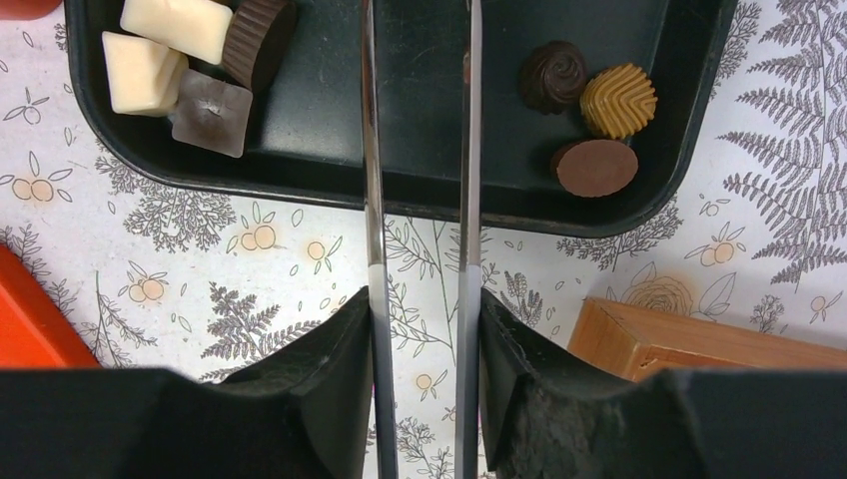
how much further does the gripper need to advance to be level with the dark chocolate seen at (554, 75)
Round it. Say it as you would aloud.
Three inches.
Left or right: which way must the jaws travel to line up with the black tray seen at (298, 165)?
Left.
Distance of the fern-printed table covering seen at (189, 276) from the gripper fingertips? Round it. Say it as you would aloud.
Five inches.
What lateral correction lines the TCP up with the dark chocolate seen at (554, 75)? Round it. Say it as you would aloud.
Two inches right.
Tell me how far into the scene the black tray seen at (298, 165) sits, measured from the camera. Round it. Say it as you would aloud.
Seven inches.
